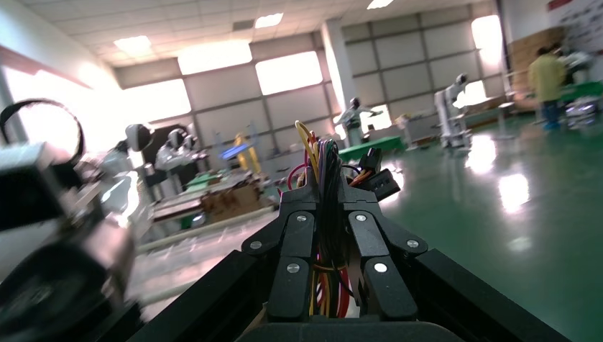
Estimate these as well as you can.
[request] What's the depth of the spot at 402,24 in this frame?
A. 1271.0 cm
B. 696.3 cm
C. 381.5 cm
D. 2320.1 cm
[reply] B
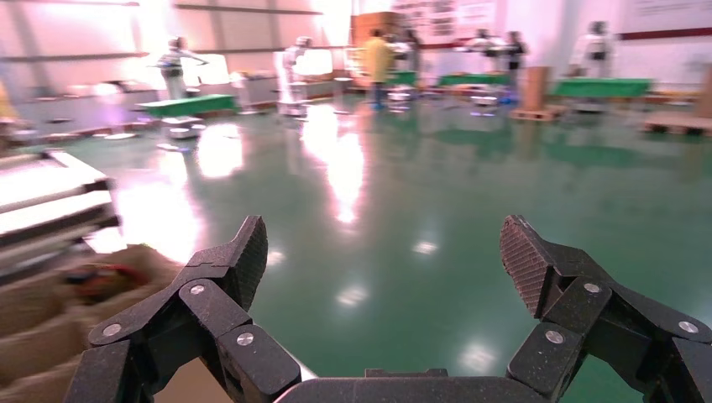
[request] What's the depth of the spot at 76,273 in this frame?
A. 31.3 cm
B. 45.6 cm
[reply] B
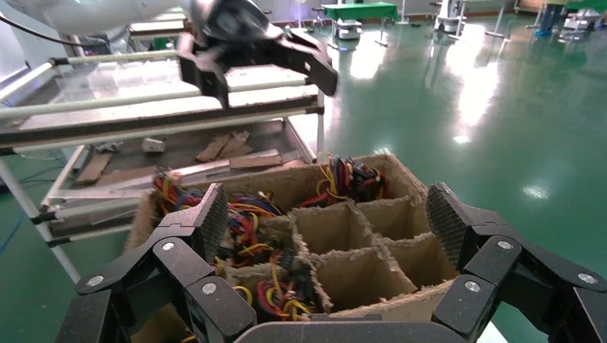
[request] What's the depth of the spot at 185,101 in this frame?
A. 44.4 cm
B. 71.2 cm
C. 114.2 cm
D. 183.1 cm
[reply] C
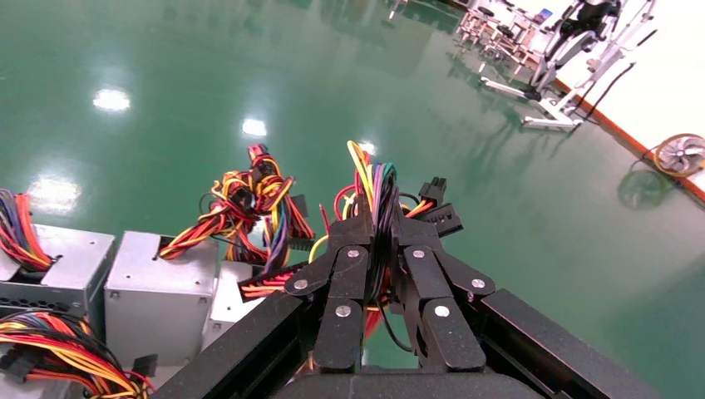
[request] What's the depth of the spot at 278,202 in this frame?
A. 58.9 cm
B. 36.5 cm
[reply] B
